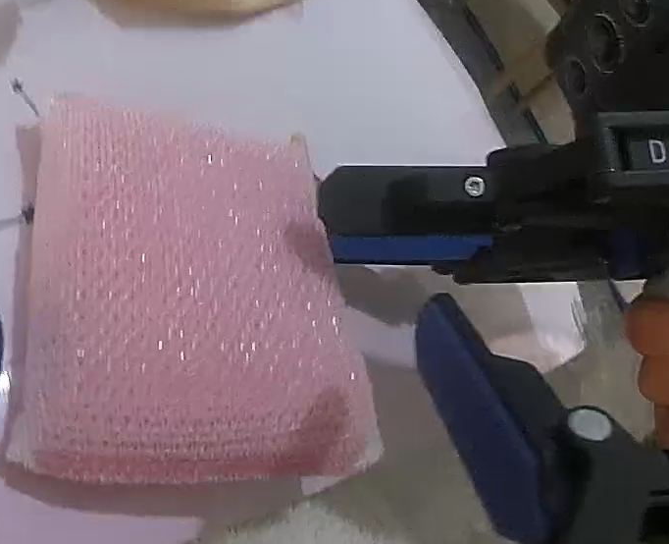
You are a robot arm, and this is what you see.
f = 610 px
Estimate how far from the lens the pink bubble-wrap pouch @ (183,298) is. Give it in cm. 13.4 centimetres
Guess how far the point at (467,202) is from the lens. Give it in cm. 13.3 centimetres
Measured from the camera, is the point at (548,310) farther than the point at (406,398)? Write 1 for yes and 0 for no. 1
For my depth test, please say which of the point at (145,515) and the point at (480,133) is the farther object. the point at (480,133)
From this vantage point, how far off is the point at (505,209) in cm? 13.1 centimetres
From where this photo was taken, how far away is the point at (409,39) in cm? 33.3 centimetres
